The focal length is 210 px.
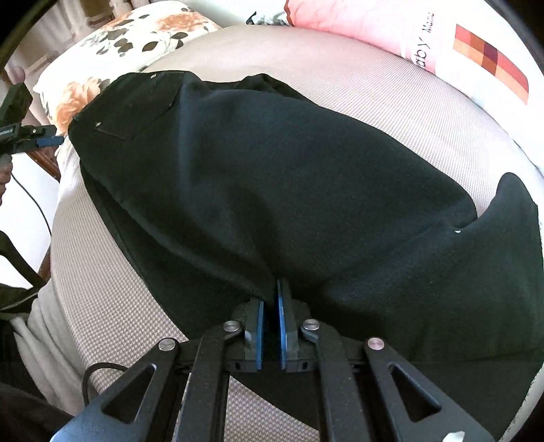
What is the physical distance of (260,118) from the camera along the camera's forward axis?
0.160 meters

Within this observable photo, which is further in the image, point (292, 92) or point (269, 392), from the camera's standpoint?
point (292, 92)

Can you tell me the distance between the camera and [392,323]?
99 mm

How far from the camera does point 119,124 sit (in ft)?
0.667

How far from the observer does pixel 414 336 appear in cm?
9.3

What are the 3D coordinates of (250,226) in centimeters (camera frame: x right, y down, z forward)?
(-1.3, -0.3, 13.0)

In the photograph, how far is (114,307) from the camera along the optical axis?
127mm

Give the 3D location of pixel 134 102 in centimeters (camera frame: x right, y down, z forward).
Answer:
(-19.6, -18.6, 21.2)

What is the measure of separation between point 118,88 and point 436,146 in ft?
1.513

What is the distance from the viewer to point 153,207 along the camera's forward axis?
149mm

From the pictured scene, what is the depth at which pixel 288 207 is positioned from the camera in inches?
5.16

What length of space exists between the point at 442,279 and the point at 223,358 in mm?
134

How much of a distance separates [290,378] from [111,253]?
0.175 m

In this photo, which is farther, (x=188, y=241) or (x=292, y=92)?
(x=292, y=92)

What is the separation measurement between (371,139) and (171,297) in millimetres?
186

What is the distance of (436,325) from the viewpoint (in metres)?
0.092

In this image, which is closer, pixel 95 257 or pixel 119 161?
pixel 95 257

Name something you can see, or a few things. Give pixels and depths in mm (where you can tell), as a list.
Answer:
- floral pillow (119, 41)
- cable (40, 210)
- pants (289, 170): 141 mm
